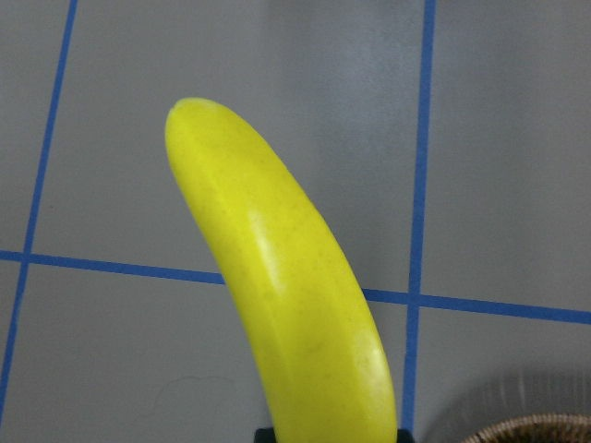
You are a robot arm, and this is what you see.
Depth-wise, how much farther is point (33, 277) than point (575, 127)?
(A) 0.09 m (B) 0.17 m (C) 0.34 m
A

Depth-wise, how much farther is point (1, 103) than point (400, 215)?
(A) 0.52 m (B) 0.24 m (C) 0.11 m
C

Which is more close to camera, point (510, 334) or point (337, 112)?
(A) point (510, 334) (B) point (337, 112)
A

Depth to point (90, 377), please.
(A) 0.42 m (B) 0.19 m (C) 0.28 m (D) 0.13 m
A

